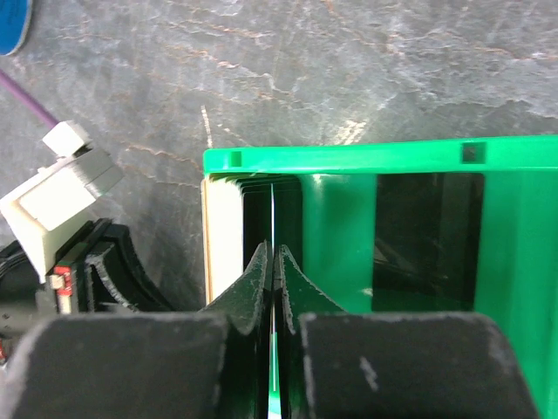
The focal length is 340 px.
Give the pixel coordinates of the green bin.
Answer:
(349, 159)

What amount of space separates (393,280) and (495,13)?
142 mm

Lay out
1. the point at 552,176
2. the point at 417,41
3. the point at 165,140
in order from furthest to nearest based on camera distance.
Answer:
the point at 165,140, the point at 417,41, the point at 552,176

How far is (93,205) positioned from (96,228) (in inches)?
3.62

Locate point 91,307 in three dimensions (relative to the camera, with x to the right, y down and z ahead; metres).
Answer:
(-0.118, 0.061, 0.215)

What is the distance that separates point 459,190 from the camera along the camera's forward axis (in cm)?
17.4

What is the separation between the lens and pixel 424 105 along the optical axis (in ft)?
0.59

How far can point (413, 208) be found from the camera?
18.4 centimetres

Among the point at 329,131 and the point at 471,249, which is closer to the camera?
the point at 471,249

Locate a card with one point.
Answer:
(273,209)

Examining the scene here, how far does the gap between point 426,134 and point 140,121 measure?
21.5 cm

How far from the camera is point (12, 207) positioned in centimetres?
17.5

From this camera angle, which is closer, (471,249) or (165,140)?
(471,249)

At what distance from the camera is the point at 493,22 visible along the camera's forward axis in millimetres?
162

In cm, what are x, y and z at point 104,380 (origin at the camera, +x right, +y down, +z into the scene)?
(-1.6, 1.5, 3.1)

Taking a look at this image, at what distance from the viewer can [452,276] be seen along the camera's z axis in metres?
0.18

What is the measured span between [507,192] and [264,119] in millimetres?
144

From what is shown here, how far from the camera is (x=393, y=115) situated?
0.617 ft

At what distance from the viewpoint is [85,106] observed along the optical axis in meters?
0.30
